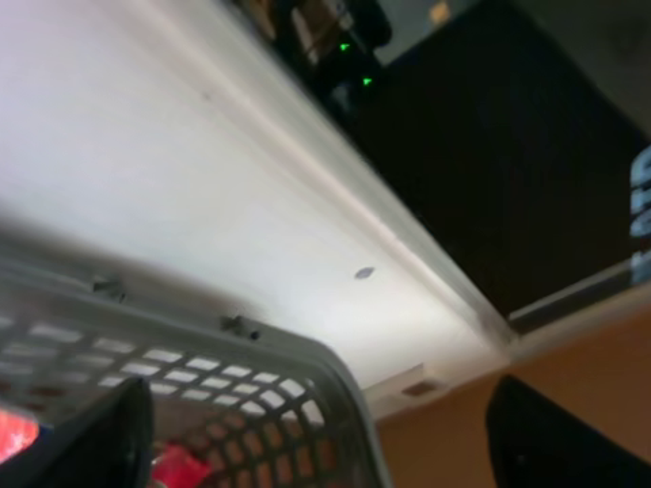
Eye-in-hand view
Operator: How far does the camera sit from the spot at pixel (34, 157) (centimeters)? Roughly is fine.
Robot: 25
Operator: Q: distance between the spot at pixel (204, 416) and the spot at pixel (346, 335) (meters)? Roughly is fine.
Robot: 0.20
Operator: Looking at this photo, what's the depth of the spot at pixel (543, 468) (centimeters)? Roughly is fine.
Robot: 8
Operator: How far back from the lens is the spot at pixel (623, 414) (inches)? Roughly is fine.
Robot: 29
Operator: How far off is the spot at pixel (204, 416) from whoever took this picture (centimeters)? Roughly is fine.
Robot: 40
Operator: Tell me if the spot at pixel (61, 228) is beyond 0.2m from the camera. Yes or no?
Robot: Yes.
